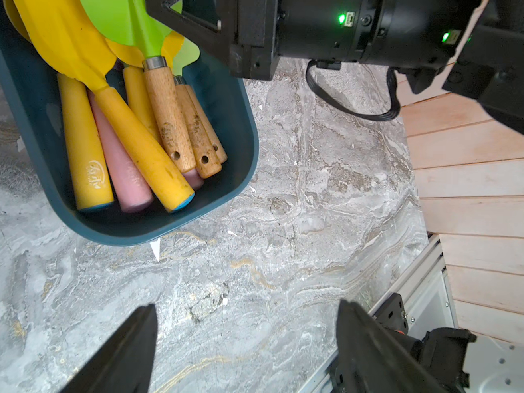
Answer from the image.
Input: To put the shovel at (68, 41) at the image centre by sliding the object itself, should it move right or left? Answer in JSON.
Output: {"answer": "right"}
Input: If the camera turned toward the shovel and badly overshot, from which edge of the view would the shovel leave, left or right? Answer in JSON.
Output: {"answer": "right"}
